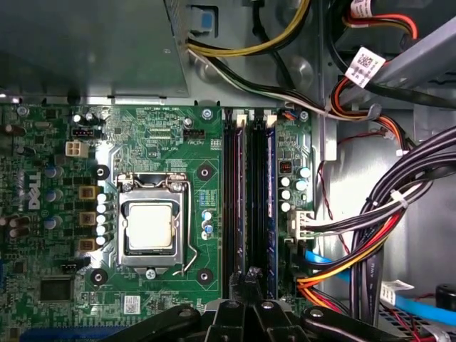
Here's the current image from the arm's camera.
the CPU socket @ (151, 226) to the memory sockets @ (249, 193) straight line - 0.073 metres
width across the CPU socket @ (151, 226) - 0.049 metres
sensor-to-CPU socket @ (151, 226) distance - 0.197 metres
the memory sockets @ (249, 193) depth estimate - 0.202 metres
